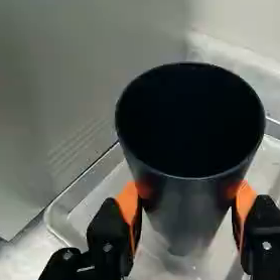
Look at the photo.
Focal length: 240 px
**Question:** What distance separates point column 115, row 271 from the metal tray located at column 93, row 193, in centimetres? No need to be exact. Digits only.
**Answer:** 23

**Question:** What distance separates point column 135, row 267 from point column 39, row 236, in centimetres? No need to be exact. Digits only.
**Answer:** 13

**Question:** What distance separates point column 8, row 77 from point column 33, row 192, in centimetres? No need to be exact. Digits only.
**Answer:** 13

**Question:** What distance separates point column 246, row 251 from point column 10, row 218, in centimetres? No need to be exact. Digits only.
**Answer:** 24

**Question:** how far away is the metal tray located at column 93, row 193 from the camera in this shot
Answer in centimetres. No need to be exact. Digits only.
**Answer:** 34

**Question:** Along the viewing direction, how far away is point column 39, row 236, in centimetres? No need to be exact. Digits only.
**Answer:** 32

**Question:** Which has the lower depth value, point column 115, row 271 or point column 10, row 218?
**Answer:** point column 115, row 271

